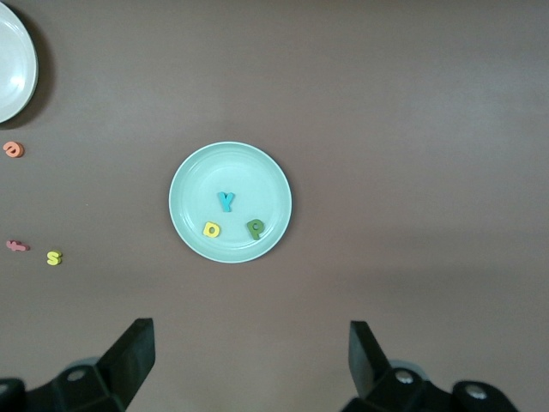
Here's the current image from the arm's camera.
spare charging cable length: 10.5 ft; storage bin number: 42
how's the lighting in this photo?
soft and fairly even
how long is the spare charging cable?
the spare charging cable is 10.5 ft long.
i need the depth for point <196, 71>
53.2 cm.
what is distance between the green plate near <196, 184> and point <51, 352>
42.7 cm.
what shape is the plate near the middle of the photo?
it's round.
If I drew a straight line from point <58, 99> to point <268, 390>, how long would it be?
63.0 cm.
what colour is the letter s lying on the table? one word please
yellow
